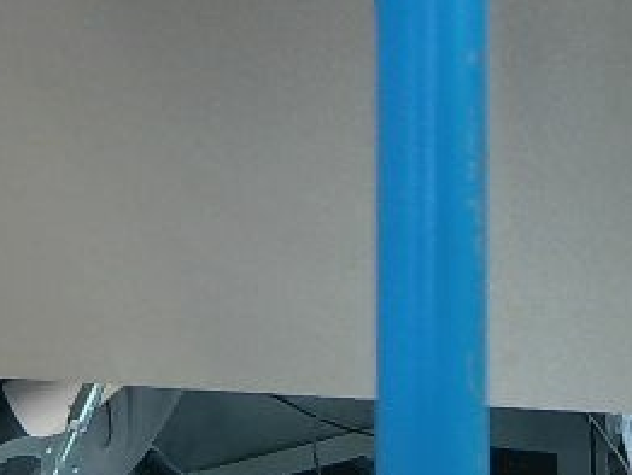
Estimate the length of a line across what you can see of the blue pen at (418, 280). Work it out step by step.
Actual span ~ 1.2 cm
Edge pixels: (379, 280), (483, 280)
Apparent span = 483 - 379 = 104 px
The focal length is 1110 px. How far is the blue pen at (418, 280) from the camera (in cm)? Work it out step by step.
Depth = focal length * actual span / apparent span = 1110 * 1.2 / 104 = 12.8 cm
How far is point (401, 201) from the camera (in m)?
0.127
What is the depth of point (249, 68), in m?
0.426
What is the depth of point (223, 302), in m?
0.546
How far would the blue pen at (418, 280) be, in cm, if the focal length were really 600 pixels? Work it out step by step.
Depth = focal length * actual span / apparent span = 600 * 1.2 / 104 = 6.9 cm
